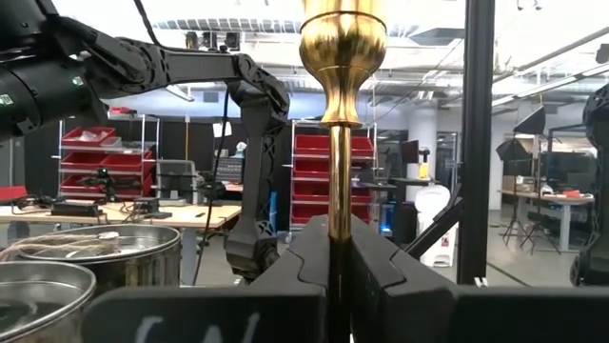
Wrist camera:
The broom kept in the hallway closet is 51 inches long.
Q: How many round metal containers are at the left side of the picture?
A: There are two round metal containers on the left.
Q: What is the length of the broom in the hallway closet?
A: 51 inches
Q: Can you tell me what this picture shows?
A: A gripper holds a shiny gold object upright in a workshop-like room with a black robot arm, metal containers, work tables and shelves of red bins.
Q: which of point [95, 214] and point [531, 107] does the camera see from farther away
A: Point [531, 107]
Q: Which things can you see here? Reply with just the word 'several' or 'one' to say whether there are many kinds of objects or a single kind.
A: Several
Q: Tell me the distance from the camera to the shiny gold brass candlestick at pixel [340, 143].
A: 0.09 m
